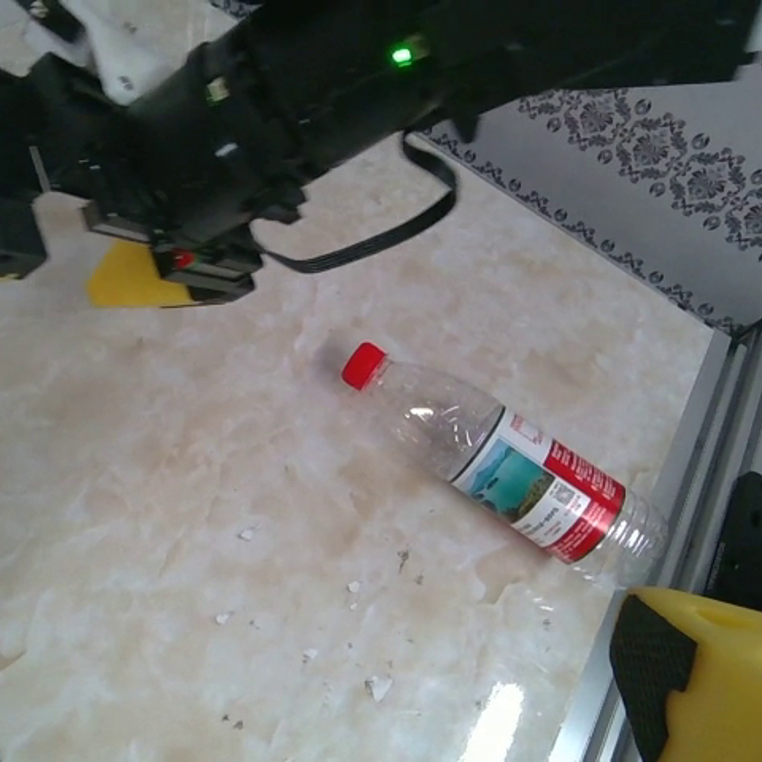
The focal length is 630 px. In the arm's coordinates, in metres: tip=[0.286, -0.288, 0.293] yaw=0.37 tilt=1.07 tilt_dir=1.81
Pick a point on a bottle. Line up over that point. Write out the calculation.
Bottle: at (475, 443)
Where the gripper would land: (177, 751)
Offset right in the picture ≈ 0.160 m
Offset up in the picture ≈ 0.167 m
Picture right, in the arm's axes = (cos(yaw), sin(yaw)) = (cos(0.37), sin(0.37)) = (0.932, 0.362)
Picture up, in the arm's axes = (-sin(yaw), cos(yaw)) = (-0.362, 0.932)
Move = offset right × picture right + offset up × picture up = 0.160 × (0.932, 0.362) + 0.167 × (-0.362, 0.932) = (0.089, 0.214) m
New position = tip + move = (0.286, -0.288) + (0.089, 0.214) = (0.375, -0.074) m
Length of the move = √(0.089² + 0.214²) = 0.232 m
Lined up already (within 0.02 m)? 0.232 ≥ 0.02, so no
